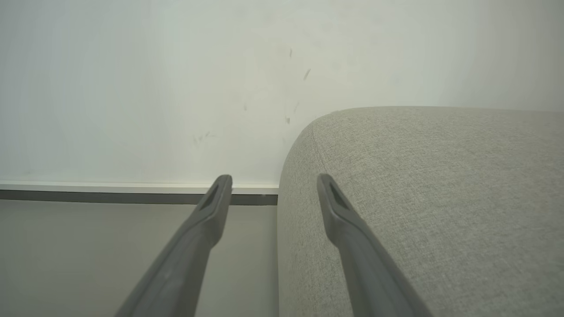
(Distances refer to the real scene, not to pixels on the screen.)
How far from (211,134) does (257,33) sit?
21.8 cm

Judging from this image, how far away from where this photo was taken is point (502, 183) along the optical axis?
143 millimetres

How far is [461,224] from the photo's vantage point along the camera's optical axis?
0.403 feet

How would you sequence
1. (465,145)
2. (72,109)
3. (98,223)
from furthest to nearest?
(98,223)
(72,109)
(465,145)

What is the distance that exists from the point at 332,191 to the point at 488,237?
3.72 inches

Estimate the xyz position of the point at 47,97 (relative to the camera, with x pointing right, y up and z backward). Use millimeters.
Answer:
(-491, 166, -418)

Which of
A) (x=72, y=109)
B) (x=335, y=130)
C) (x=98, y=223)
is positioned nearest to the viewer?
(x=335, y=130)

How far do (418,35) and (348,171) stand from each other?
35.6 centimetres

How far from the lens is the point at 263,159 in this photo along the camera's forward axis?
20.09 inches

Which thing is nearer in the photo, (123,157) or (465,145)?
(465,145)

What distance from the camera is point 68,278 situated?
0.41 metres

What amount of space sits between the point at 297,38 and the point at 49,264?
2.233 feet

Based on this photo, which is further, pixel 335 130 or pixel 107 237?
pixel 107 237

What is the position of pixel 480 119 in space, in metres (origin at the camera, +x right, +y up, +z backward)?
(0.223, 0.065, -0.234)

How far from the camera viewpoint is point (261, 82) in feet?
1.35

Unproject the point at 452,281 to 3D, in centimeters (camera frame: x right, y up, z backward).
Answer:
(8.4, -5.1, -10.2)

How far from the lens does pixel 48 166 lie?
513mm

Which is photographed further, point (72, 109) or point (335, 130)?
point (72, 109)

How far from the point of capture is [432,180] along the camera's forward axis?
0.507 ft

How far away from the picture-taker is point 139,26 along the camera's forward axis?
0.35m

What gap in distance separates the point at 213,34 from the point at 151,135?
257 millimetres

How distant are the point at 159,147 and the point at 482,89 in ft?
2.31

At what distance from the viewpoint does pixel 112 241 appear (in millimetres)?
484
